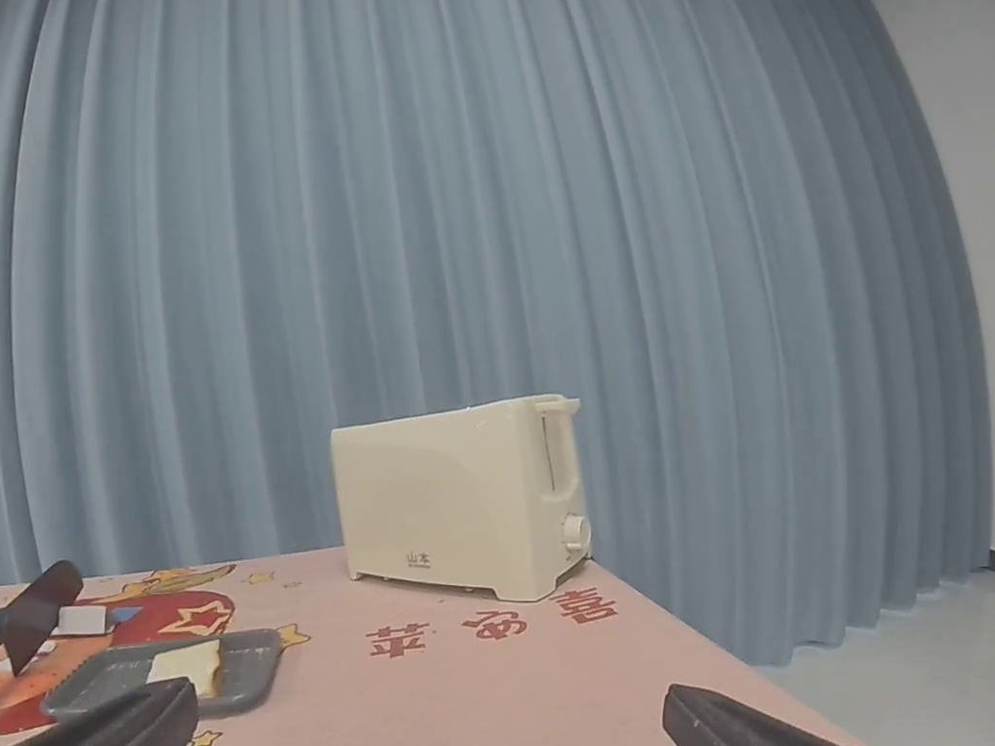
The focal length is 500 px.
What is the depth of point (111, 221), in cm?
110.4
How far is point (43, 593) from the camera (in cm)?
38.8
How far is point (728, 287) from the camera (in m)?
1.222
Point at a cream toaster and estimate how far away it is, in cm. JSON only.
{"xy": [463, 499], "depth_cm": 41.0}
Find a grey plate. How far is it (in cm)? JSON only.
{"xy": [103, 678], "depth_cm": 31.4}
